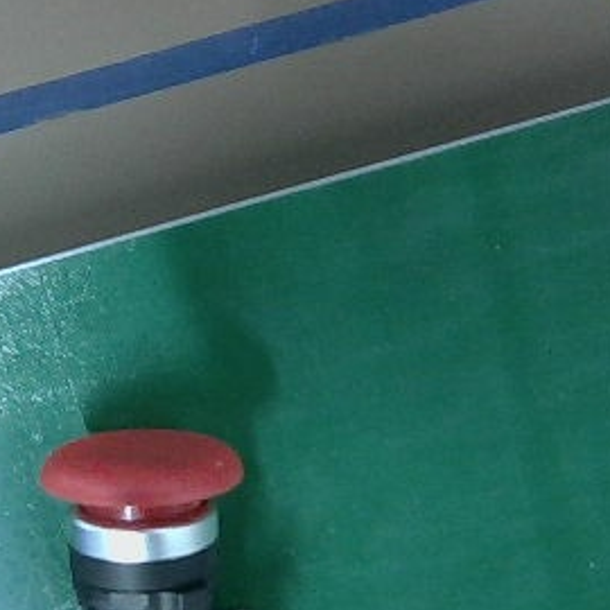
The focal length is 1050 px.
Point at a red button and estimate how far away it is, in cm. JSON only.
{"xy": [132, 475], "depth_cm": 19.7}
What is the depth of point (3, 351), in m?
0.221
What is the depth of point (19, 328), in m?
0.220
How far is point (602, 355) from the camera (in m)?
0.216
